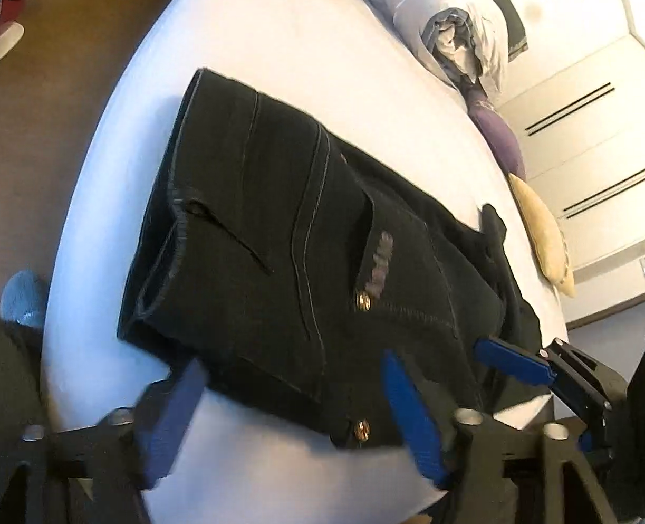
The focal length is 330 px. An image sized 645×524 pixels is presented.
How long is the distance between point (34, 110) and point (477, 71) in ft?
5.11

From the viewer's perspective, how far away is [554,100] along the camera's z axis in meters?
2.14

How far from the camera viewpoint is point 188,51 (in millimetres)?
282

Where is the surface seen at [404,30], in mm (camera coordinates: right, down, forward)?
(270, -716, 820)

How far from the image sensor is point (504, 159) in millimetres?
1116

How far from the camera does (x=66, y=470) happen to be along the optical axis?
48 millimetres

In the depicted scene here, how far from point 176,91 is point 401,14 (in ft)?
2.88

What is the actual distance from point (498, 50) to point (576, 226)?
1866 millimetres

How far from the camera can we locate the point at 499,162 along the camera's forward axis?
1123 mm

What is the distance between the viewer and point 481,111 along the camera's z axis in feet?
3.59

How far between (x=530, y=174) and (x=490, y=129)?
1.83 metres

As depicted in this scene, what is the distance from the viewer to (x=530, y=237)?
1.02 meters

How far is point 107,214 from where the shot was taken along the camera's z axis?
182 millimetres

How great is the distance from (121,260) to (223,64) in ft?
0.85

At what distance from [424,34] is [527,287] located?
30.73 inches

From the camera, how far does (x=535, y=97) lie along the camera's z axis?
2.28 metres

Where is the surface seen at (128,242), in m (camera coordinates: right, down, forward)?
(-0.124, -0.013, 0.186)

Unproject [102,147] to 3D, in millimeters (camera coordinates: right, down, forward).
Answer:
(-161, -87, 194)
